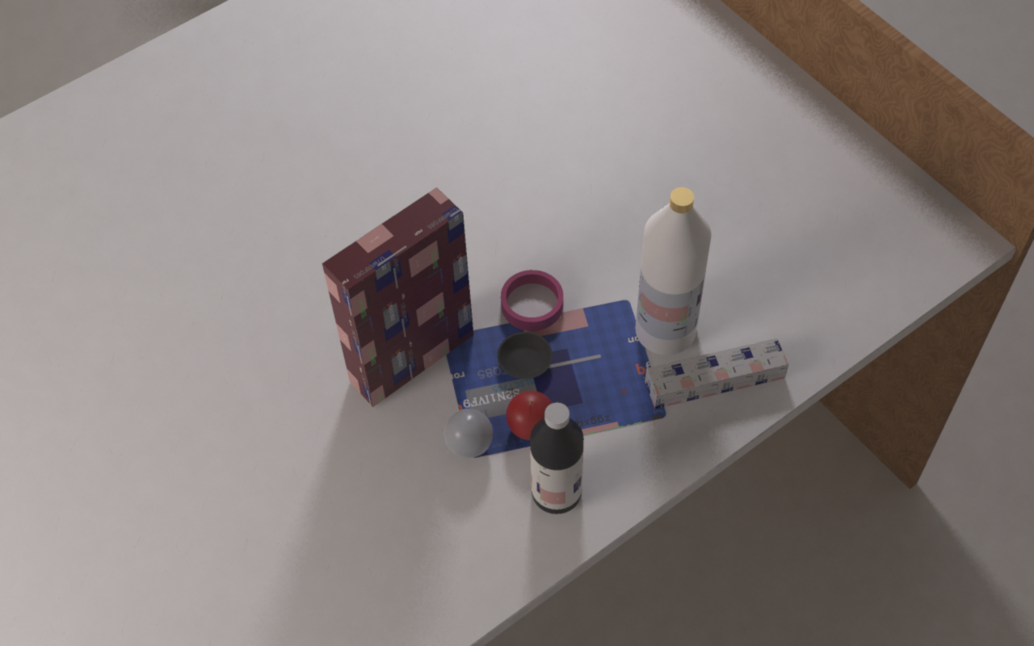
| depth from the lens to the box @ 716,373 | 1.98 m. |
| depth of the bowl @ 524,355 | 2.04 m. |
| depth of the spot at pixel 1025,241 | 2.10 m. |
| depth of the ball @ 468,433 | 1.90 m. |
